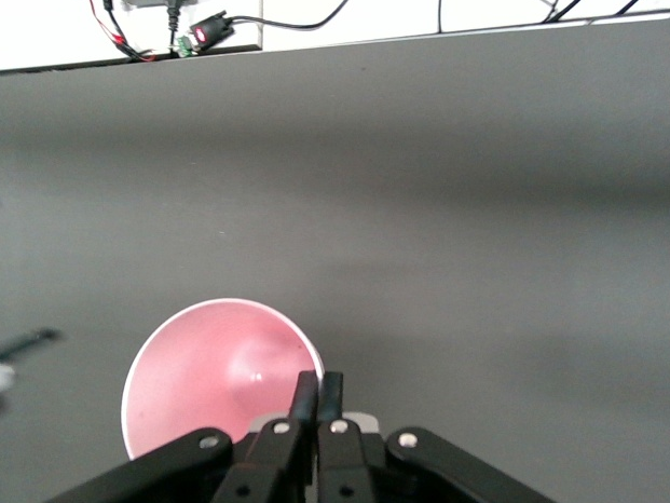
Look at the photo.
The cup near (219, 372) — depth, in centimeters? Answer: 20.6cm.
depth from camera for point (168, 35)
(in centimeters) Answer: 59.7cm.
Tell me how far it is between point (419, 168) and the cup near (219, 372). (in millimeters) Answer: 375mm.
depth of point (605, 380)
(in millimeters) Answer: 457mm.
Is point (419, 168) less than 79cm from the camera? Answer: Yes.
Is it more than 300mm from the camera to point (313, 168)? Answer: Yes.
